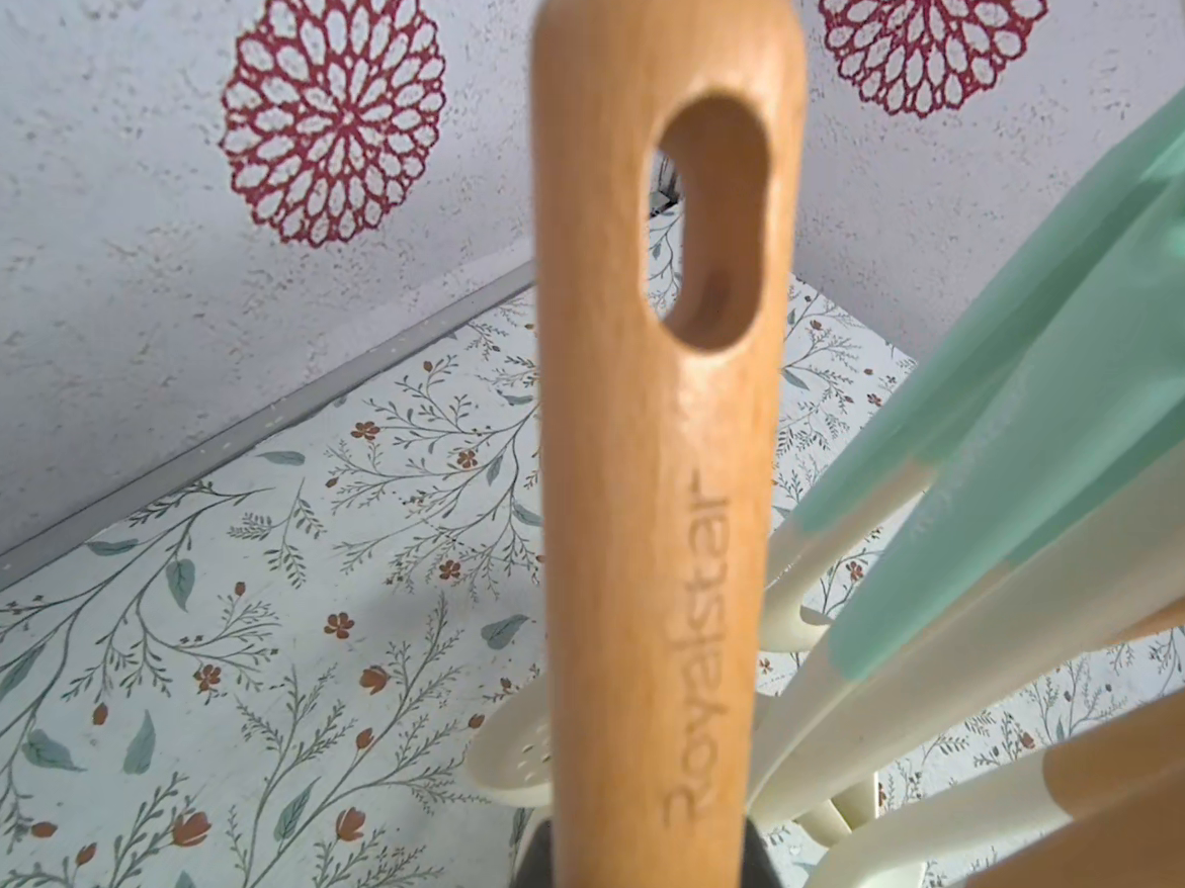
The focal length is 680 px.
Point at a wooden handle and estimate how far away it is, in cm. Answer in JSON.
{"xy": [669, 59], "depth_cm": 4.5}
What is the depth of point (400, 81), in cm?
44.1
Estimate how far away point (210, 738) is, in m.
0.362
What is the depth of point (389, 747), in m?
0.380
